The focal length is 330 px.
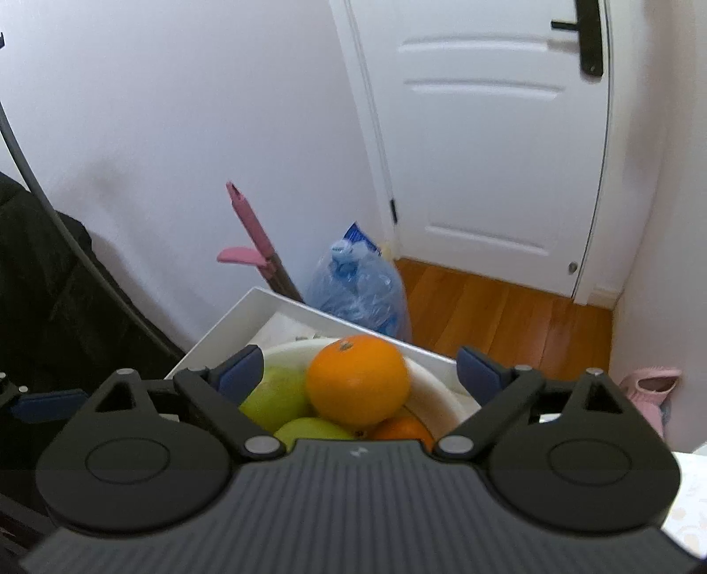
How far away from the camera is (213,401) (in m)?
0.072

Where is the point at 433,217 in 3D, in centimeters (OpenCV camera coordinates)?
(29.3, -20.9, 122.9)

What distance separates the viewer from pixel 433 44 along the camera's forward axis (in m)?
0.776

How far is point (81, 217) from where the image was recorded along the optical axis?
17.76 inches

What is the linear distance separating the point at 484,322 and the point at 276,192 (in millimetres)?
838

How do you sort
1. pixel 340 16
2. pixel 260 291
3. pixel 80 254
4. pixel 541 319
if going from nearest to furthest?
pixel 260 291
pixel 80 254
pixel 340 16
pixel 541 319

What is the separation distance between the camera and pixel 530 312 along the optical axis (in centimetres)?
110.8

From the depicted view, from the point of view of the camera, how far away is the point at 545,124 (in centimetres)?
75.7

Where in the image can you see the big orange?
(357, 379)

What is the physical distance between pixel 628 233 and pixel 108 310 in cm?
134.9

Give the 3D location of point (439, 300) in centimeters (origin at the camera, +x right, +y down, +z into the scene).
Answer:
(32.2, 11.1, 126.4)

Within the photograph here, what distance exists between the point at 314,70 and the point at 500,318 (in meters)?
1.052

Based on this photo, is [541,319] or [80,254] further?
[541,319]

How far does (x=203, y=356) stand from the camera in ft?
0.787

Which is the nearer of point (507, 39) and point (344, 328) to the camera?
point (344, 328)

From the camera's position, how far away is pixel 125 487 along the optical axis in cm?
3.6

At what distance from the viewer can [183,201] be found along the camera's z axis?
644 mm

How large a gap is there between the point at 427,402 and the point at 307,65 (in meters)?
0.957
